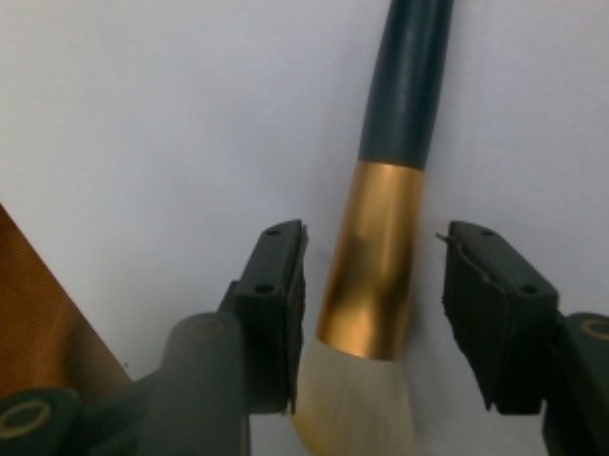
Input: i need the depth for the brush at (x=374, y=260)
(in m) A rough figure will do. Number only.
Output: 0.10
Input: 0.07 m: is point (x=583, y=105) farther than that from the camera?
Output: Yes
Input: How far from the brush at (x=374, y=260) is point (x=601, y=203), in m? A rough figure will do. Number only.
Output: 0.06
